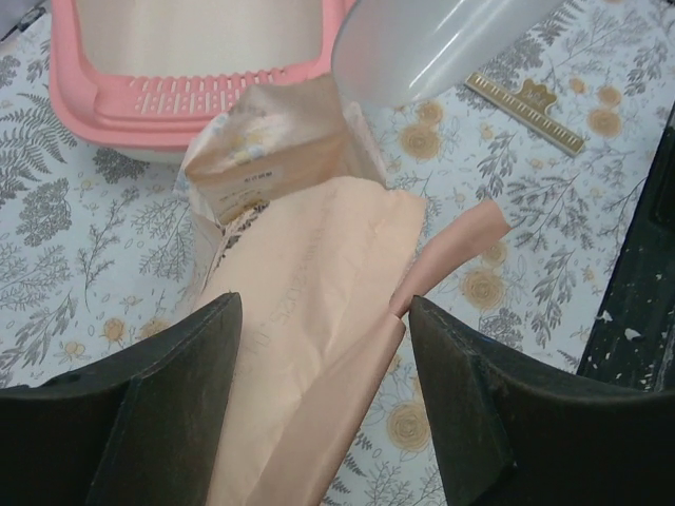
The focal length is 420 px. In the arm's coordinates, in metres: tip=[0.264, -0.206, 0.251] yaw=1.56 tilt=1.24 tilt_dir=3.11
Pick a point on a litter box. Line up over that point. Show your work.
Litter box: at (118, 105)
Going straight down, the gripper lands at: (325, 308)
Gap right in the image ≈ -0.169 m
Gap up in the image ≈ 0.201 m
Image right, in the arm's axes = (cos(yaw), sin(yaw)) = (cos(1.56), sin(1.56)) = (0.011, 1.000)
Image up, in the arm's axes = (-sin(yaw), cos(yaw)) = (-1.000, 0.011)
Move = gap right · image right + gap up · image up = -0.169 · (0.011, 1.000) + 0.201 · (-1.000, 0.011) = (-0.203, -0.167) m
New position = tip + move = (0.264, -0.206) + (-0.203, -0.167) = (0.061, -0.373) m
Distance to move = √((-0.203)² + (-0.167)²) = 0.263 m
Lined up before moving (within 0.02 m)? 0.263 ≥ 0.02, so no
